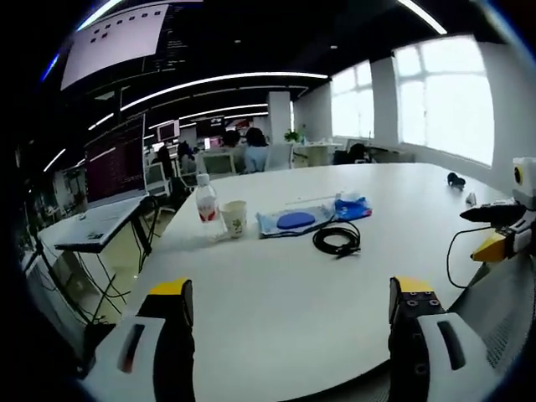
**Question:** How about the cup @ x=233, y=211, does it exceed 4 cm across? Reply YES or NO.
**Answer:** YES.

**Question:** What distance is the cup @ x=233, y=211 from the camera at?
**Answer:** About 42.4 cm.

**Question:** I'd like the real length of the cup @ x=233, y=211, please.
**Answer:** About 9.9 cm.

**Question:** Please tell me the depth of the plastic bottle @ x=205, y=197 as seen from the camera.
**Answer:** About 40.0 cm.

